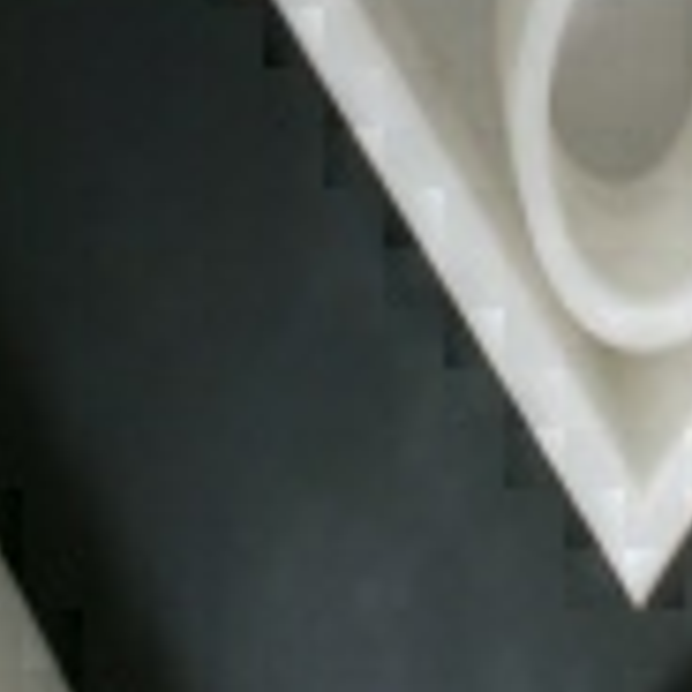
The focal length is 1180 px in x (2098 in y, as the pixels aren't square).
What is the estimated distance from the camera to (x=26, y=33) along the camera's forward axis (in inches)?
6.42

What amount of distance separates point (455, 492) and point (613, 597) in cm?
2.6

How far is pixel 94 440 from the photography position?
0.174 m

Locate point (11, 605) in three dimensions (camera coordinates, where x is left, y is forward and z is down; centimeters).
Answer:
(4.7, 17.6, 2.1)

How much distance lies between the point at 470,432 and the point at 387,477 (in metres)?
0.013

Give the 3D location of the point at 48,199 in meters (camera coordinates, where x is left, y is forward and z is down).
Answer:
(0.041, 0.167, -0.011)

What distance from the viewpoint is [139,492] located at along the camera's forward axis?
0.176 meters

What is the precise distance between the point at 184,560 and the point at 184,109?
0.038m

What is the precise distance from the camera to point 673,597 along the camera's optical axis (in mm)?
178

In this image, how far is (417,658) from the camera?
181 millimetres

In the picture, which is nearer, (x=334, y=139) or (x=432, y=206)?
(x=432, y=206)

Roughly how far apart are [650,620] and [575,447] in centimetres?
4.8

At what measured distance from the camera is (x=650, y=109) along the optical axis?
15.6 cm

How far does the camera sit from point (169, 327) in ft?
0.561

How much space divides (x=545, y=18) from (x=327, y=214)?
46 millimetres

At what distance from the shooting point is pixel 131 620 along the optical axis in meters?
0.180

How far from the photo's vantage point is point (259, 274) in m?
0.169

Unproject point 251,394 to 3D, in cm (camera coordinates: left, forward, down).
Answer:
(1.3, 17.3, 0.4)

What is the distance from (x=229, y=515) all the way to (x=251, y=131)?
0.108 feet
